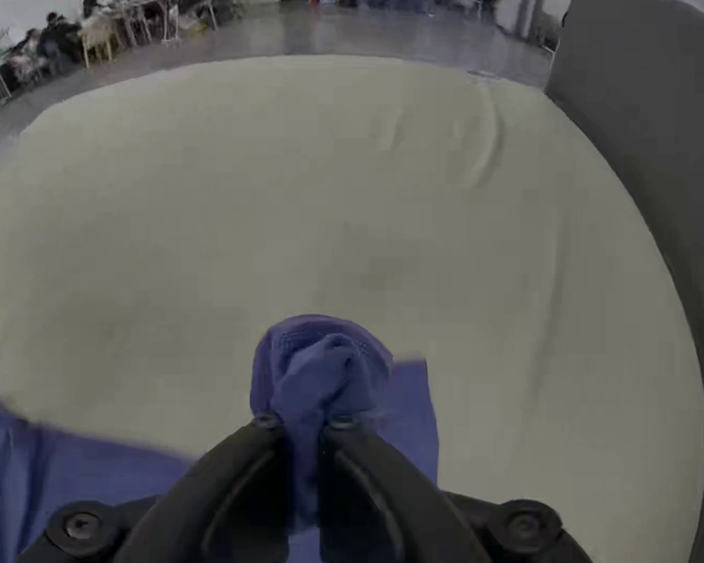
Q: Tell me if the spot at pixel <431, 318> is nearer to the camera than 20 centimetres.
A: no
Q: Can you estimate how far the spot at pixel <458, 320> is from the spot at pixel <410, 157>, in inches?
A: 11.2 inches
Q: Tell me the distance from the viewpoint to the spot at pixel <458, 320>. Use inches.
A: 12.5 inches
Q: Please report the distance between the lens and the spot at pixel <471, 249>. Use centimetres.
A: 37.2 centimetres
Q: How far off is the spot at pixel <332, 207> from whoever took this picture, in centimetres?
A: 39.0 centimetres
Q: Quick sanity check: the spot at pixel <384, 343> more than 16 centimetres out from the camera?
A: yes
